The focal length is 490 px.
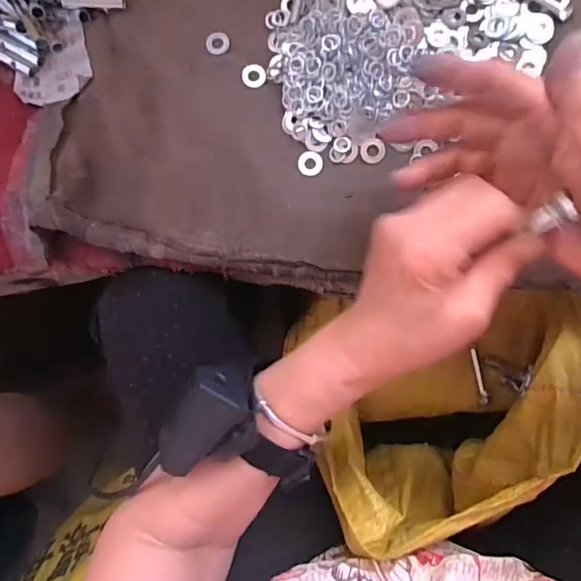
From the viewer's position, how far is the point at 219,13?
0.36m

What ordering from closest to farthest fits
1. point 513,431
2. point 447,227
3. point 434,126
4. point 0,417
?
point 447,227
point 434,126
point 513,431
point 0,417

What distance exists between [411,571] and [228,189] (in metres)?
0.30

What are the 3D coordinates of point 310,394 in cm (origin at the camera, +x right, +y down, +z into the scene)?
(1.1, 6.0, 28.4)

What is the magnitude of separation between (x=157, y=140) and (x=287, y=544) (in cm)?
33.4

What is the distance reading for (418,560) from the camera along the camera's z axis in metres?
0.36

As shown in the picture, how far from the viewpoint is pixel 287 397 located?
292 mm

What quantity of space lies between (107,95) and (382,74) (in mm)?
197

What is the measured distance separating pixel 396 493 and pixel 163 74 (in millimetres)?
386

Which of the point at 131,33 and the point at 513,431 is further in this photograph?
the point at 513,431

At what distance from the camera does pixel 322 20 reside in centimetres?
33.5

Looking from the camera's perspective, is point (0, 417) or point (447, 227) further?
point (0, 417)

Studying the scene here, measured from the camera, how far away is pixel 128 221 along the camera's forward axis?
0.35m

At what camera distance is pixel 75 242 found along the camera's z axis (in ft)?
1.17

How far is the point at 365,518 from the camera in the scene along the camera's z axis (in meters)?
0.38

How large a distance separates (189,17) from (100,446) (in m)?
0.47

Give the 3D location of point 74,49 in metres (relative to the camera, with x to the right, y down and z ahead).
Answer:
(-0.165, -0.184, 0.377)

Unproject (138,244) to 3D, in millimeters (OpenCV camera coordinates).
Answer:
(-111, -34, 358)

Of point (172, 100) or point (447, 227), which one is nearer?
point (447, 227)

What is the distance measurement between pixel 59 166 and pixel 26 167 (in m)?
0.03

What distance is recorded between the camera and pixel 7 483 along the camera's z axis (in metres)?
0.49

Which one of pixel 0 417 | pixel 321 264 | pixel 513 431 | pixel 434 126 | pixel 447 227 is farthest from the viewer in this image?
pixel 0 417

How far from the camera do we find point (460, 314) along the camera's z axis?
0.25m
